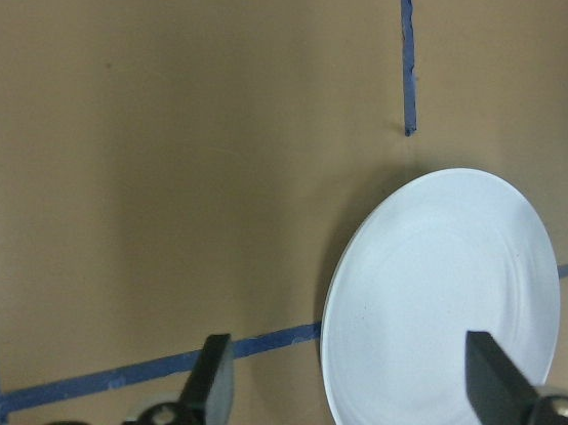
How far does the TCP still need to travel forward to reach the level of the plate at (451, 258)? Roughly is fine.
168 mm.

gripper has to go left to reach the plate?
No.

